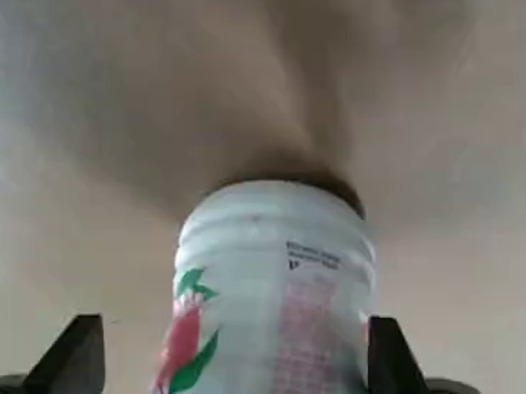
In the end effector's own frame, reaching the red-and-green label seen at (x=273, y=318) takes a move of 0.010m right, 0.011m up and 0.014m back.
